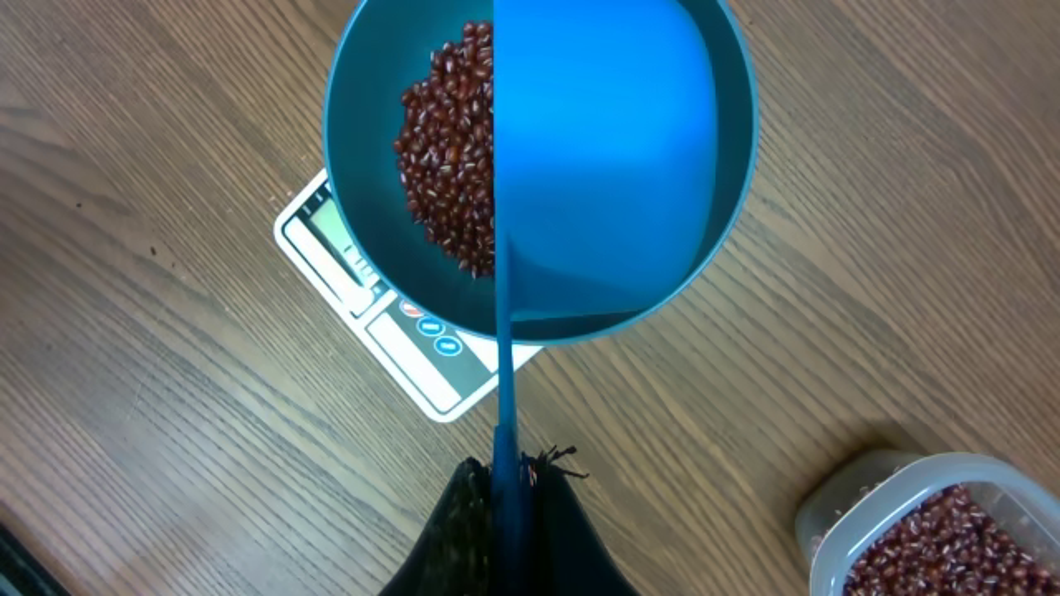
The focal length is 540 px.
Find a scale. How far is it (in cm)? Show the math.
Pixel: (439, 361)
Edges: (289, 205), (480, 399)
Apparent size = sqrt((480 - 289)**2 + (399 - 205)**2) = 272 px
Real size ~ 15.2 cm
Depth = focal length * real size / apparent size = 540 * 15.2 / 272 = 30.2 cm
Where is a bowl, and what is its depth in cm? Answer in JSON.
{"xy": [399, 30], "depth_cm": 22.8}
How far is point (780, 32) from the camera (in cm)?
29.4
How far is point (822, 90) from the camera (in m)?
0.29
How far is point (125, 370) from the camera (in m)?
0.33
